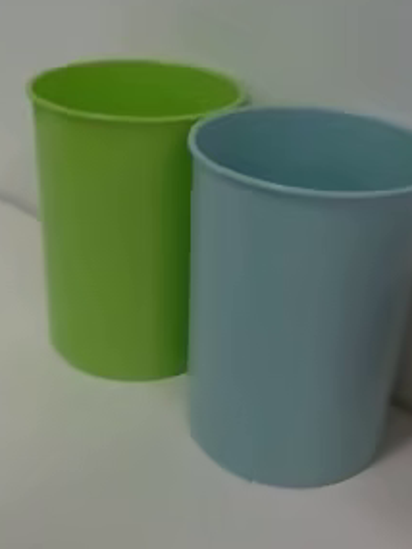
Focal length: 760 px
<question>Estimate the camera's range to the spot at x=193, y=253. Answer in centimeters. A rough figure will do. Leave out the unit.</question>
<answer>49</answer>
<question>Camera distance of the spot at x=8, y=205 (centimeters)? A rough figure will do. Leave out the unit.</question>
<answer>90</answer>
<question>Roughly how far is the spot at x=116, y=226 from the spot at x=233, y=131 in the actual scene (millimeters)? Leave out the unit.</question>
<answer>107</answer>
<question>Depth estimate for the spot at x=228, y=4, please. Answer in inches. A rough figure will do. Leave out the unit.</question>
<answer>23</answer>
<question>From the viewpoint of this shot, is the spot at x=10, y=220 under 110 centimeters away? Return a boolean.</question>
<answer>True</answer>
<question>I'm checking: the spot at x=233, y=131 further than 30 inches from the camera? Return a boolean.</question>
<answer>False</answer>
